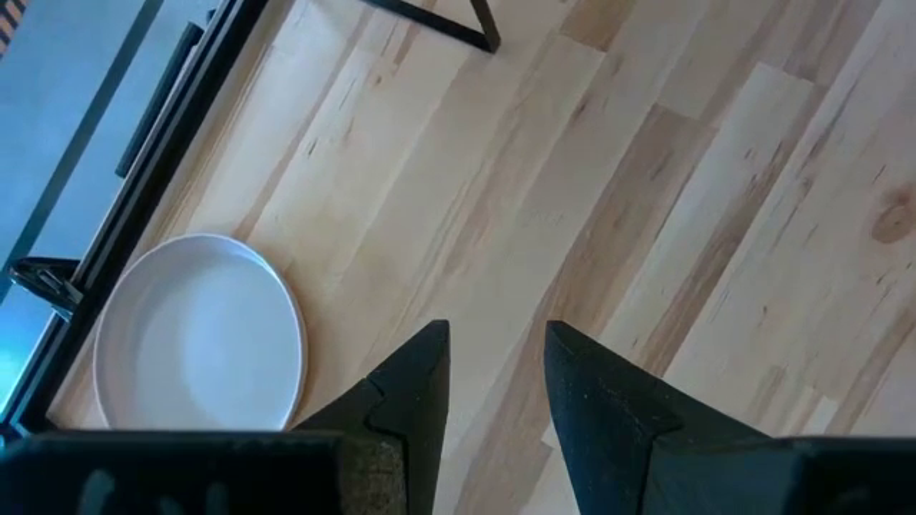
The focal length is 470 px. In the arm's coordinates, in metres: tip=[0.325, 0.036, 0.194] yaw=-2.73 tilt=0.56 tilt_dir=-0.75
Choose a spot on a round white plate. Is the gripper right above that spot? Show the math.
Round white plate: at (198, 365)
Spot straight below the gripper: (552, 338)
Gap right in the image ≈ -0.275 m
Gap up in the image ≈ -0.022 m
Image right, in the arm's axes = (cos(yaw), sin(yaw)) = (cos(-2.73), sin(-2.73)) = (-0.916, -0.400)
Image up, in the arm's axes = (-sin(yaw), cos(yaw)) = (0.400, -0.916)
Move = gap right × image right + gap up × image up = -0.275 × (-0.916, -0.400) + (-0.022) × (0.400, -0.916) = (0.243, 0.130) m
Goal = tip + move = (0.325, 0.036) + (0.243, 0.130) = (0.568, 0.166) m
Distance to move = √(0.243² + 0.130²) = 0.276 m
Lined up (within 0.02 m)? 0.276 ≥ 0.02, so no
